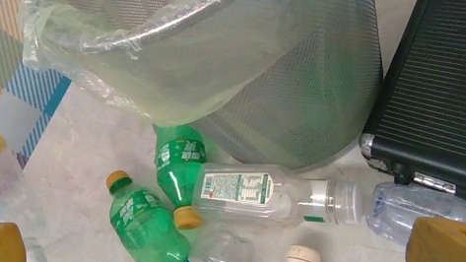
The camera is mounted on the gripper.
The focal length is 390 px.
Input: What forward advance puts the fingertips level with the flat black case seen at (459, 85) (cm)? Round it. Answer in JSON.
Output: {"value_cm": 23}
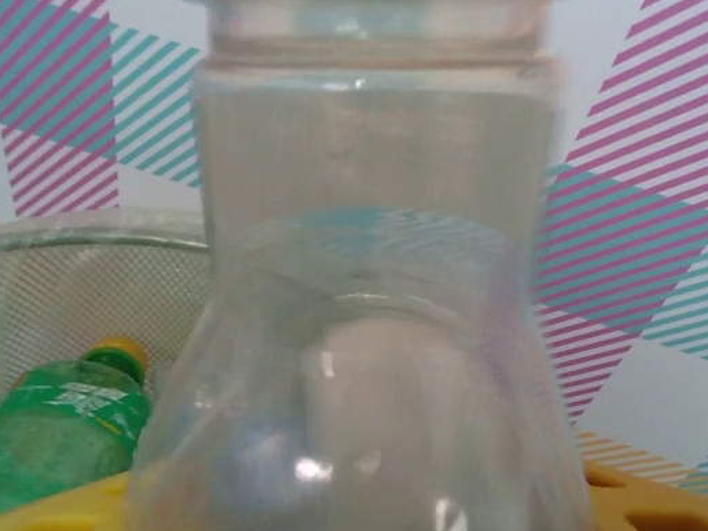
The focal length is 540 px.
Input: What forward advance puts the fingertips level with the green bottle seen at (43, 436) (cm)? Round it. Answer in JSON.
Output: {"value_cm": 7}
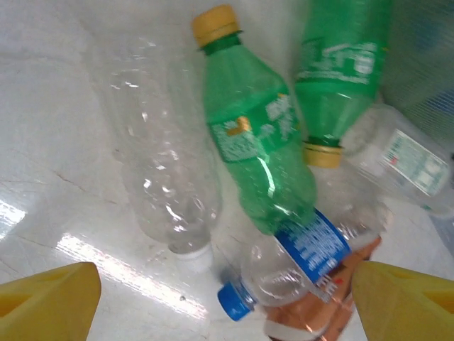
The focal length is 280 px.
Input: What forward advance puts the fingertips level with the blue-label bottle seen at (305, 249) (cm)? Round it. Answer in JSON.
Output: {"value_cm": 10}
